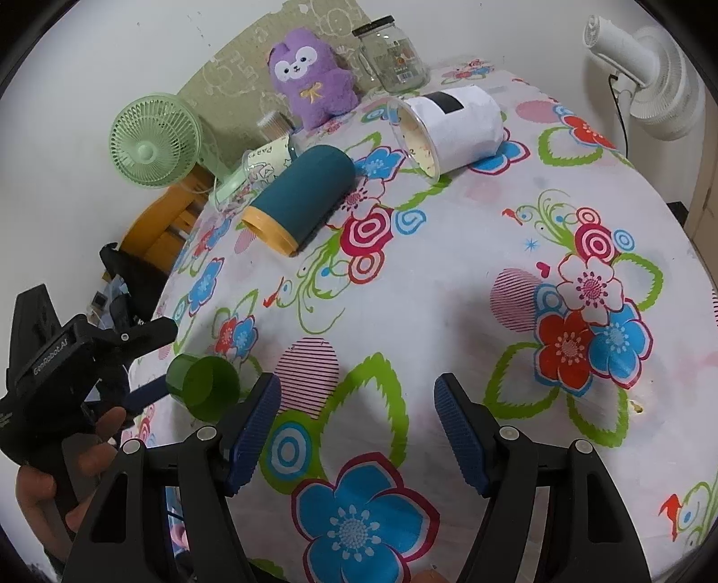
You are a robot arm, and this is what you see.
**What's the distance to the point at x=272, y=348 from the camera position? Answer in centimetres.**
approximately 20.3 cm

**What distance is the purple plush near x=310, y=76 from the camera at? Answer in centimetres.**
approximately 35.7 cm

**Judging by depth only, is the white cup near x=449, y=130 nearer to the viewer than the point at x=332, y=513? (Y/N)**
N

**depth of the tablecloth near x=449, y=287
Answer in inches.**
approximately 6.0 in

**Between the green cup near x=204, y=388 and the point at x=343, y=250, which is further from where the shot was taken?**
the point at x=343, y=250

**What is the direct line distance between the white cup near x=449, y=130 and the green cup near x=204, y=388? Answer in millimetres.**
approximately 241 mm

